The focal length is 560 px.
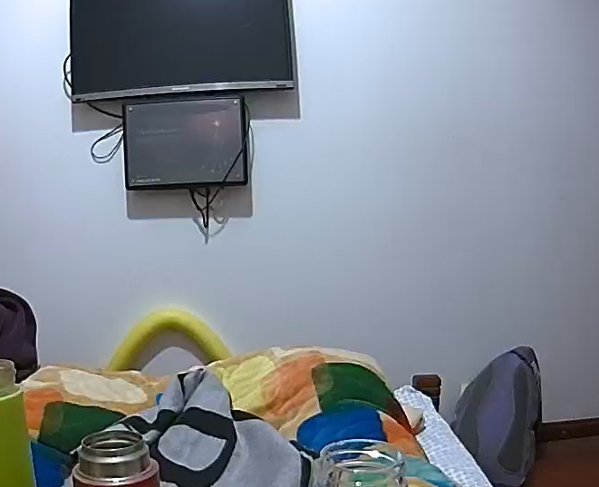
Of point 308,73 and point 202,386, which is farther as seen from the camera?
point 308,73

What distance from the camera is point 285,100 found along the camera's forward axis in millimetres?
1864

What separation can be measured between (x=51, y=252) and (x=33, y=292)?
0.160m

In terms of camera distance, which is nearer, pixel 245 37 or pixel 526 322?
pixel 245 37

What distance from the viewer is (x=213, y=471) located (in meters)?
0.626

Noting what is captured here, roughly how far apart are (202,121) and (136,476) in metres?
1.562

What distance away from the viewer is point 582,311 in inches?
79.51

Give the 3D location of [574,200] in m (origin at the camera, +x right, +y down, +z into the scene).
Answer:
(1.073, -0.200, 1.988)

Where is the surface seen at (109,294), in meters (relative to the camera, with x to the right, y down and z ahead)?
(-0.653, 0.168, 1.846)

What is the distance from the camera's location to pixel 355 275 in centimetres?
192.2

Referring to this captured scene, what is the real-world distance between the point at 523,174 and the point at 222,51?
44.89 inches

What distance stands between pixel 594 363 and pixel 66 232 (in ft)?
6.887

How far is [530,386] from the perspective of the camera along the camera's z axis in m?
1.741

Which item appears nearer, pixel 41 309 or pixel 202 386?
pixel 202 386

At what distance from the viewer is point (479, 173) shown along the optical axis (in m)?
1.942

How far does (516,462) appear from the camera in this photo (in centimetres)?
165.8

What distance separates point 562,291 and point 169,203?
4.909ft

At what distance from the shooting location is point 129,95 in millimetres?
1761

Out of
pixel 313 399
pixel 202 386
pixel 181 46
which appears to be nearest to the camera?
pixel 202 386

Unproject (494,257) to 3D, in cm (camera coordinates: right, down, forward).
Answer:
(71.4, 2.8, 196.6)

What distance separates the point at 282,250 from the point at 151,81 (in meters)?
0.715

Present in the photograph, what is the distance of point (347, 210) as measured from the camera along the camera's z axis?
190.5 cm

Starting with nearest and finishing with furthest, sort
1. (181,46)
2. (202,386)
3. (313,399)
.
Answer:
1. (202,386)
2. (313,399)
3. (181,46)
